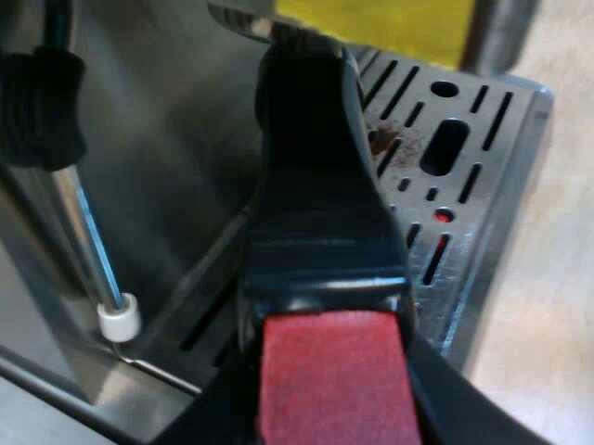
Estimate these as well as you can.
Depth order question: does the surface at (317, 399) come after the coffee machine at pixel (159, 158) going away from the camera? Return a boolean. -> False
